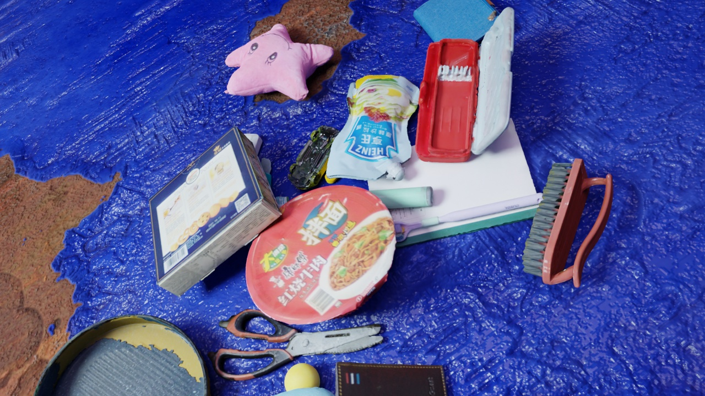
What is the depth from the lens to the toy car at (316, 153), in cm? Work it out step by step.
Edge pixels: (334, 128), (296, 188)
Actual size parallel to the image plane: about 10.4 cm
Size in pixels = sqrt((334 - 296)^2 + (188 - 128)^2) = 71 px
Focal length: about 510 px
Depth = focal length * actual size / size in pixels = 510 * 10.4 / 71 = 74.7 cm
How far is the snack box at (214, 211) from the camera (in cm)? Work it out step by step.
Edge pixels: (154, 259), (262, 165)
Actual size parallel to the image plane: about 19.7 cm
Size in pixels = sqrt((262 - 154)^2 + (259 - 165)^2) = 143 px
Depth = focal length * actual size / size in pixels = 510 * 19.7 / 143 = 70.3 cm
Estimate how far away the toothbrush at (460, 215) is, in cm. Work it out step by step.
Edge pixels: (394, 232), (540, 202)
Actual size parallel to the image plane: about 18.4 cm
Size in pixels = sqrt((540 - 394)^2 + (232 - 202)^2) = 149 px
Depth = focal length * actual size / size in pixels = 510 * 18.4 / 149 = 63.0 cm
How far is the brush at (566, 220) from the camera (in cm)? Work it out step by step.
Edge pixels: (583, 160), (542, 280)
Actual size parallel to the image plane: about 14.2 cm
Size in pixels = sqrt((583 - 542)^2 + (280 - 160)^2) = 127 px
Depth = focal length * actual size / size in pixels = 510 * 14.2 / 127 = 57.0 cm
